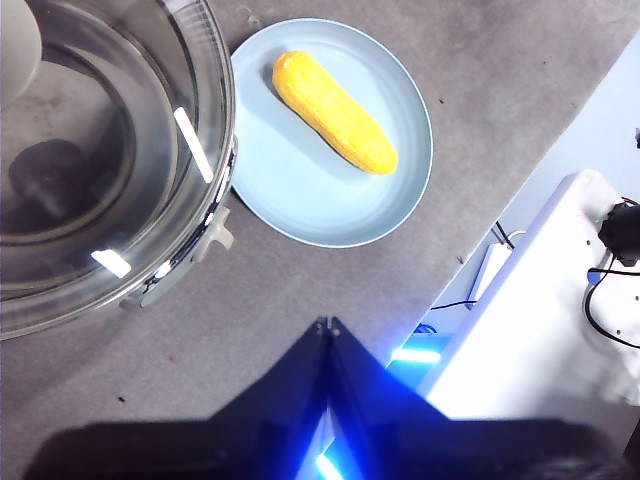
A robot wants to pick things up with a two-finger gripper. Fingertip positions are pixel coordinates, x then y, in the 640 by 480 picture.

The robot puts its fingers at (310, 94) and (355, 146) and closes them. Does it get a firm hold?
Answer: No

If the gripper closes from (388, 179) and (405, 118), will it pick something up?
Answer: No

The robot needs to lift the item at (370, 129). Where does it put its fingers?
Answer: [[306, 149], [365, 98]]

